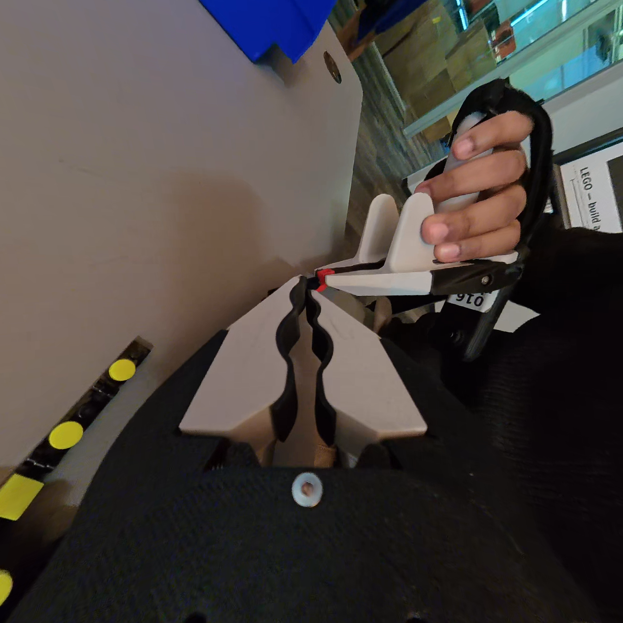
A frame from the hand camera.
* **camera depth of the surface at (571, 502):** 17.2 centimeters
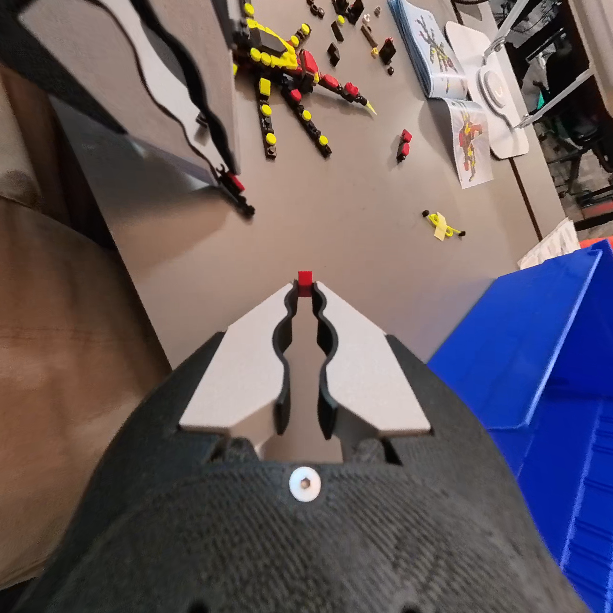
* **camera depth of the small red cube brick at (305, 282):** 14.0 centimeters
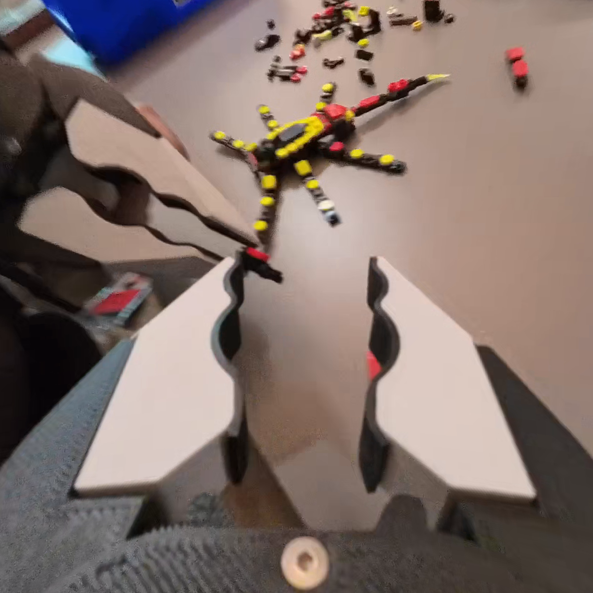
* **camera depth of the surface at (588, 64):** 25.5 centimeters
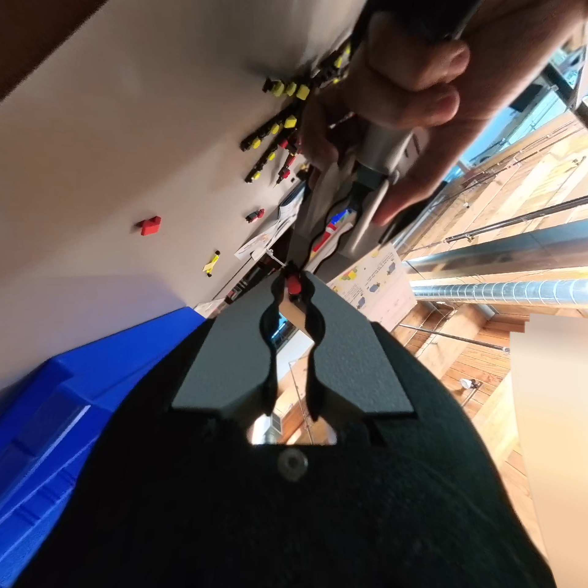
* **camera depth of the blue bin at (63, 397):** 18.3 centimeters
